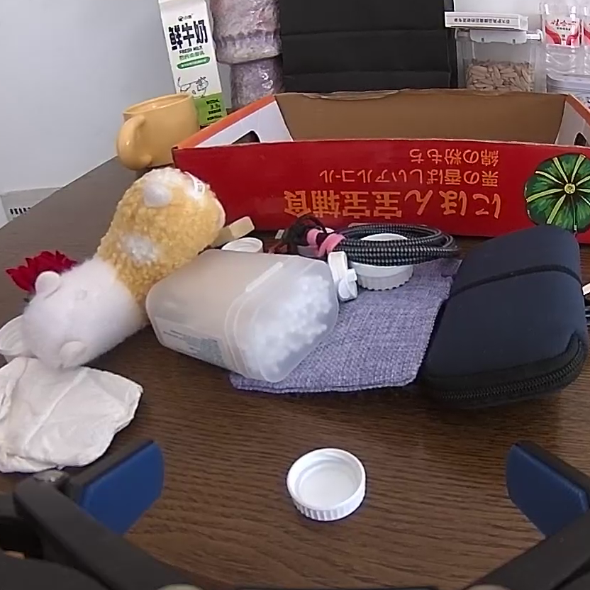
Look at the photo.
Operator: Hey, how wide's the small white cap at (325, 483)?
Robot: Around 30 mm across.
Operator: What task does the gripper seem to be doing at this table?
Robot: Picking up a white cap
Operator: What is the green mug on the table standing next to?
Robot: The mug is actually yellow, not green, and it stands next to the red box.
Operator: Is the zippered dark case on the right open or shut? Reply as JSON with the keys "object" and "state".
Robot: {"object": "zippered dark case", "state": "shut"}
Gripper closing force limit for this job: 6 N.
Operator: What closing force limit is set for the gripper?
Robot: The gripper's closing force limit is set to 6 N.
